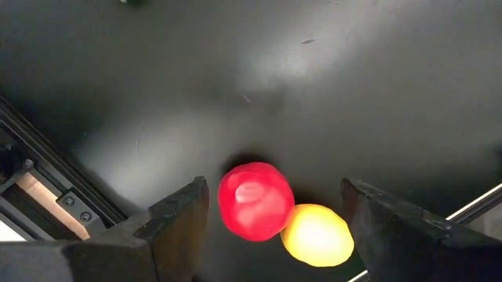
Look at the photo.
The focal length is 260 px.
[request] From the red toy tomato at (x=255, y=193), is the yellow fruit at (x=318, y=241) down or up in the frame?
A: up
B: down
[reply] B: down
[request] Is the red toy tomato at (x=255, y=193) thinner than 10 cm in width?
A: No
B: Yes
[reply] B: Yes
